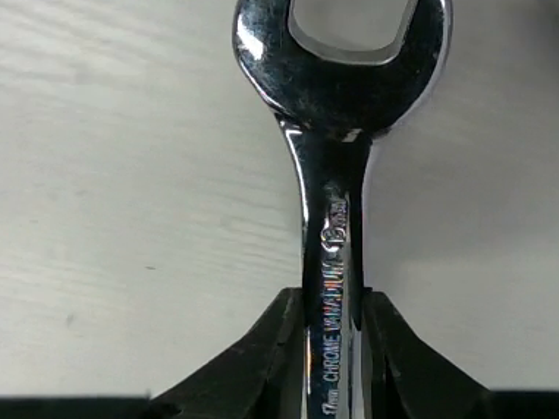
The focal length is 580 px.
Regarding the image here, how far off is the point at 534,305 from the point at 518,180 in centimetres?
4.7

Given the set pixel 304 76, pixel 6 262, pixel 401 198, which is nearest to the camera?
pixel 304 76

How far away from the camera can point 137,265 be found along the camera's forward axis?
0.534 feet

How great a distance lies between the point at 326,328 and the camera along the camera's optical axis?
133 millimetres

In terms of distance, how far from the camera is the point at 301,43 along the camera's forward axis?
0.109 m

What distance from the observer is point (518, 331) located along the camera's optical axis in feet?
0.563

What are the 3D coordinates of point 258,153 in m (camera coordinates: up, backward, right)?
(0.013, -0.138, -0.005)

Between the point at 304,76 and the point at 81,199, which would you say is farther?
the point at 81,199

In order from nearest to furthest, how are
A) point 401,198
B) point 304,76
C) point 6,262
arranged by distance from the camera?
point 304,76 → point 401,198 → point 6,262

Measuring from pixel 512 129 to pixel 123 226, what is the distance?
10.0cm

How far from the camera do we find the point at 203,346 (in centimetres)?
18.2

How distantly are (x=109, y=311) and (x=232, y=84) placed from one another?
0.276ft

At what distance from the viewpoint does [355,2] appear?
0.115 m

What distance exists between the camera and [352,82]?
0.361ft

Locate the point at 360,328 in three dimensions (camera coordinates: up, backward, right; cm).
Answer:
(-2.8, -13.4, 1.9)

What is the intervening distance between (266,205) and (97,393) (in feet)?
0.330

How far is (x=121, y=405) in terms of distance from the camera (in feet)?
0.118

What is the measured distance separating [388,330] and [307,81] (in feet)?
0.164

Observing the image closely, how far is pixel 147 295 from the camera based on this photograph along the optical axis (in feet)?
0.556

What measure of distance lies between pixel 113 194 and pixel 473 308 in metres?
0.105

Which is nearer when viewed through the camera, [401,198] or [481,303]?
[401,198]

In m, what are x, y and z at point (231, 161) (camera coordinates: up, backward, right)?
(0.011, -0.140, -0.011)

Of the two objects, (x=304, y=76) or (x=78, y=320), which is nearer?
(x=304, y=76)
